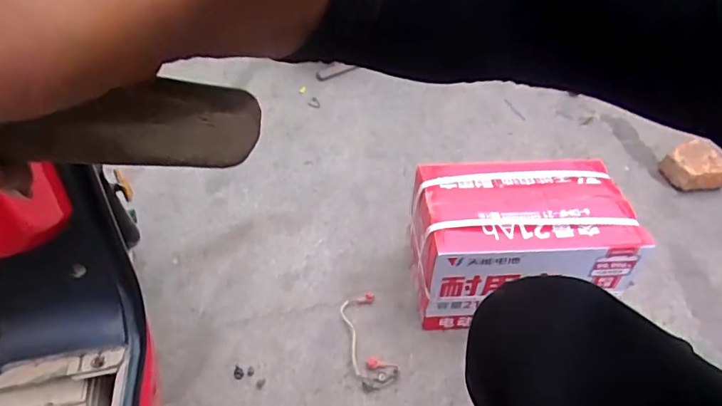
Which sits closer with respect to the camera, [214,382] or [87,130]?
[87,130]

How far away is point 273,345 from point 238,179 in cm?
40.1

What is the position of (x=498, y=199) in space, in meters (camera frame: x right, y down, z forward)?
(0.213, -0.005, 0.758)

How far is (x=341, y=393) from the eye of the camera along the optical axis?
736mm

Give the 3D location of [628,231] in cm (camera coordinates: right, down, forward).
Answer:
(38.6, 4.1, 70.3)

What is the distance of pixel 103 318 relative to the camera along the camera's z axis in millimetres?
429

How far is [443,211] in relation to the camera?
0.727 m

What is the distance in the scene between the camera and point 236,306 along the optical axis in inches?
33.89

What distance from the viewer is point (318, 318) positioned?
81.7cm

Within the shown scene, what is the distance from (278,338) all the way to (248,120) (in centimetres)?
67.2

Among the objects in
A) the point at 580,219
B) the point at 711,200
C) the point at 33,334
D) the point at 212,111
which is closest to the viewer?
the point at 212,111

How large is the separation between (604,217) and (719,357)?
0.323 metres

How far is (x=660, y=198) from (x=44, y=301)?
113.6 centimetres

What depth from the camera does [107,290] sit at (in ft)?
1.412

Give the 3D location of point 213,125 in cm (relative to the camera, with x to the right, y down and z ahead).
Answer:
(-5.3, -2.8, 17.6)

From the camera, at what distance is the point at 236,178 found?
1.037 m

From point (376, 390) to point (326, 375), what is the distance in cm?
8.1

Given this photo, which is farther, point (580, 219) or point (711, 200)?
point (711, 200)

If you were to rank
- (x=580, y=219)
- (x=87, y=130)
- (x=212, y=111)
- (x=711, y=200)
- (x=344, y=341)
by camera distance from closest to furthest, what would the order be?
(x=87, y=130) → (x=212, y=111) → (x=580, y=219) → (x=344, y=341) → (x=711, y=200)

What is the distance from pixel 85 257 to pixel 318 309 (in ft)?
1.509

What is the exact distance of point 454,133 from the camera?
1198 mm

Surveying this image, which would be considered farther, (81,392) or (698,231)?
(698,231)

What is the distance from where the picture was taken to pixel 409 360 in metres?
0.778
